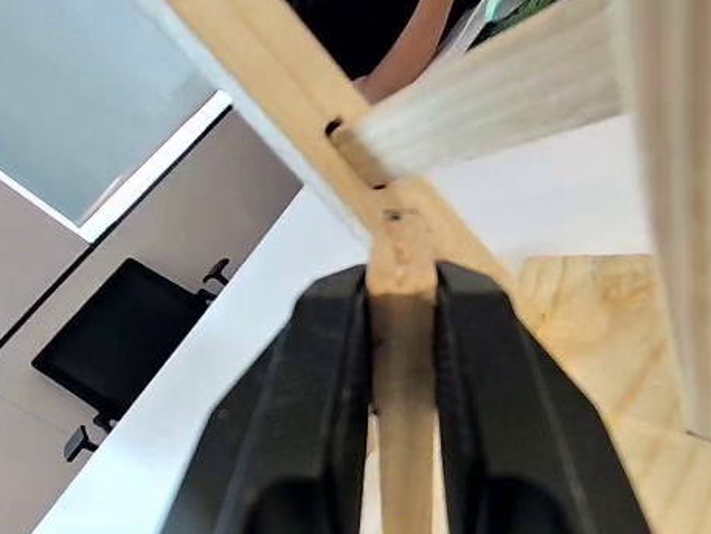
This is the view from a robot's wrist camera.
Quick sanity check: pixel (668, 486) more than 200 millimeters out from the camera? (yes/no) no
Where along the depth axis is the leg at (402, 489), counting from the camera, in millimetres? It's 102 millimeters away.
What's nearer the camera in this picture, pixel (658, 8) or pixel (323, 90)? Should be pixel (658, 8).
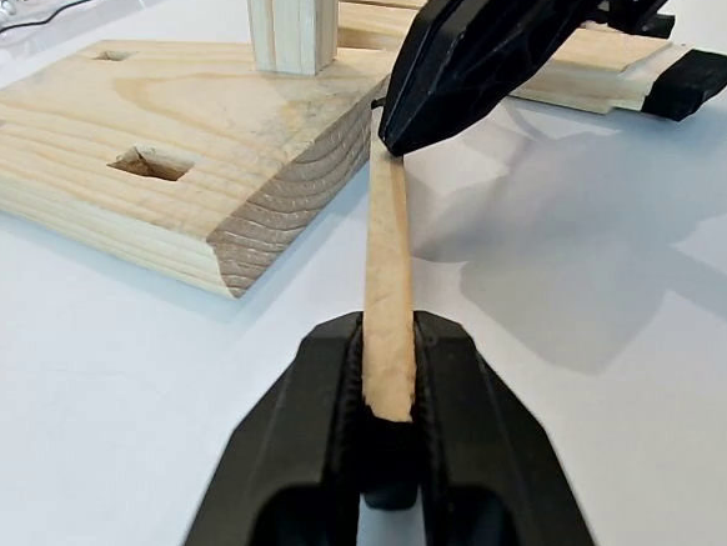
Quick sanity check: pixel (220, 275) more than 70 millimeters out from the camera? (yes/no) yes
Where along the depth axis is pixel (607, 431), counting from the camera, in millimetres? It's 87 millimeters away.
What's nearer the camera in this picture, pixel (155, 307) or the thin crossbar at (385, 241)? Should be the thin crossbar at (385, 241).
